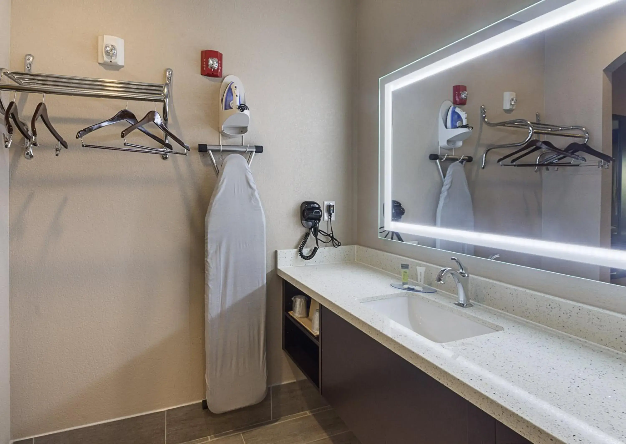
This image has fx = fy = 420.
Checking: how far is the ironing board at (235, 291) from my camera right now? Answer in meters. Return JSON.
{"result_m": 1.98}
Guess how far the wall-mounted hair dryer at (313, 226) is from the lens. Answer in meters. Return JSON.
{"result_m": 2.21}
From the camera, how far is the small toiletry tray? Answer in meters. Return JSON.
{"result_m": 1.77}
Which is larger in absolute terms, the small toiletry tray or the wall-mounted hair dryer at (313, 226)? Return JSON.
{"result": "wall-mounted hair dryer"}
the ironing board at (235, 291), width
Answer in meters. Return JSON.
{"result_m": 0.28}
how far away is the wooden clothes hanger at (48, 125) from the camera in this shot
Answer in meters. Return JSON.
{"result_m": 1.61}
